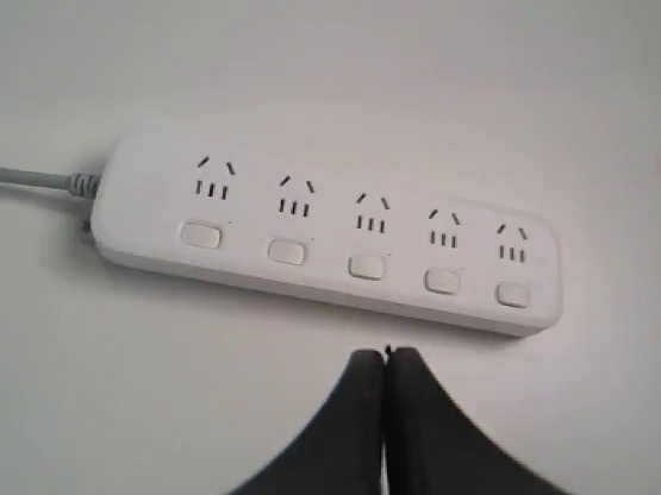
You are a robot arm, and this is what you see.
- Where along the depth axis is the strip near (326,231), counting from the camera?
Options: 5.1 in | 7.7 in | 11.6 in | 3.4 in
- 11.6 in
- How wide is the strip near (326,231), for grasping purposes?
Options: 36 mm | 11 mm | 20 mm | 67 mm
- 67 mm
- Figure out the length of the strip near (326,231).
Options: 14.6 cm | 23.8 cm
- 23.8 cm
